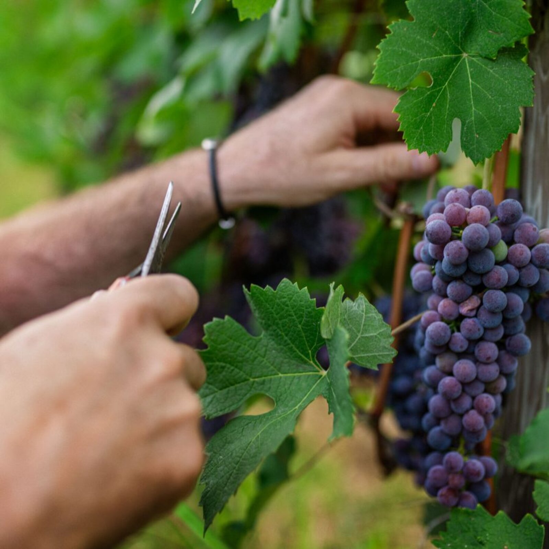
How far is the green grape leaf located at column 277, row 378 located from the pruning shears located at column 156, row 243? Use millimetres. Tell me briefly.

About 98mm.

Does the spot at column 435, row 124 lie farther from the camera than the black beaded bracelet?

no

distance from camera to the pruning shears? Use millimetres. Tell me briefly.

417mm or so.

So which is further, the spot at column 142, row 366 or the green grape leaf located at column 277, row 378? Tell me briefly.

The green grape leaf located at column 277, row 378, by depth.

